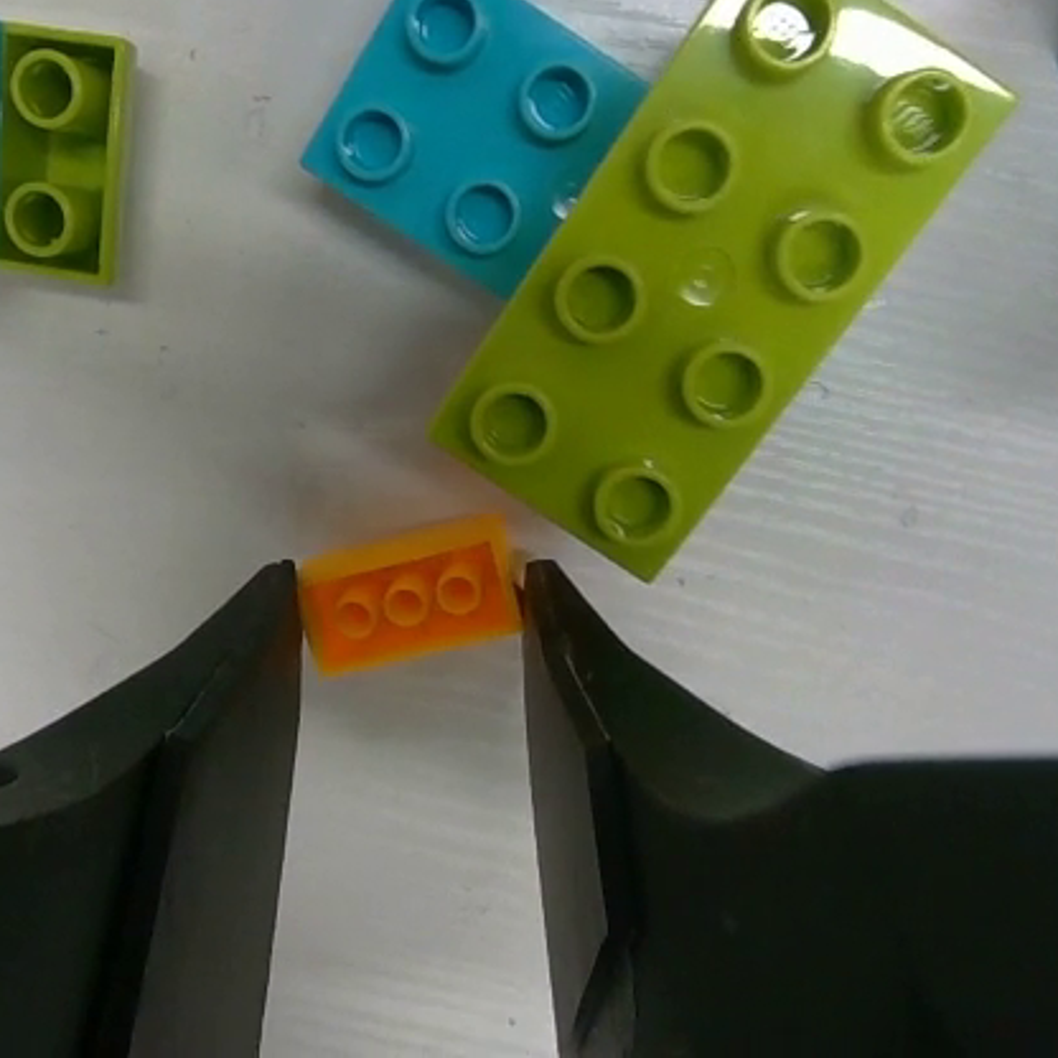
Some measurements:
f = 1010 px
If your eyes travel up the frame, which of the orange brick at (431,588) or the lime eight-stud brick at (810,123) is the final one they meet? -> The lime eight-stud brick.
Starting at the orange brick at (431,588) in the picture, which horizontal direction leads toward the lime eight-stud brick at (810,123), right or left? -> Right.
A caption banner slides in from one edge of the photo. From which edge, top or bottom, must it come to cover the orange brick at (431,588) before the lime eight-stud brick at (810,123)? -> Bottom.
